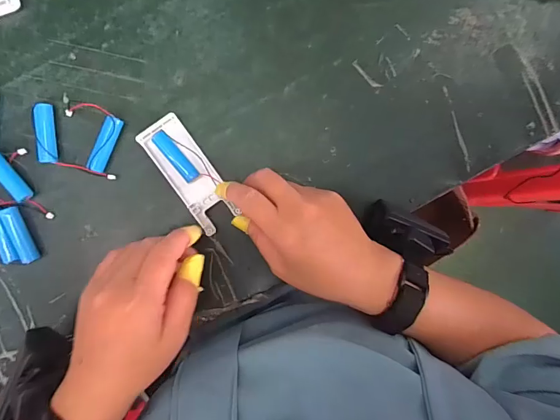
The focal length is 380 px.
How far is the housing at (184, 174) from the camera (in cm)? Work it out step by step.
Opposite edges: (140, 132), (215, 232)
Physical span: about 11.1 cm
Span in the image = sqrt((215 - 140)^2 + (232 - 132)^2) = 125 px
Depth = focal length * physical span / span in the image = 380 * 11.1 / 125 = 33.7 cm
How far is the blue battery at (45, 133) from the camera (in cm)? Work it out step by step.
Opposite edges: (42, 102), (48, 163)
Physical span: about 5.2 cm
Span in the image = sqrt((48 - 42)^2 + (163 - 102)^2) = 61 px
Depth = focal length * physical span / span in the image = 380 * 5.2 / 61 = 32.4 cm
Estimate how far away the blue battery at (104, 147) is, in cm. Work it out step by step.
Opposite edges: (115, 117), (93, 171)
Physical span: about 5.1 cm
Span in the image = sqrt((115 - 93)^2 + (171 - 117)^2) = 58 px
Depth = focal length * physical span / span in the image = 380 * 5.1 / 58 = 33.4 cm
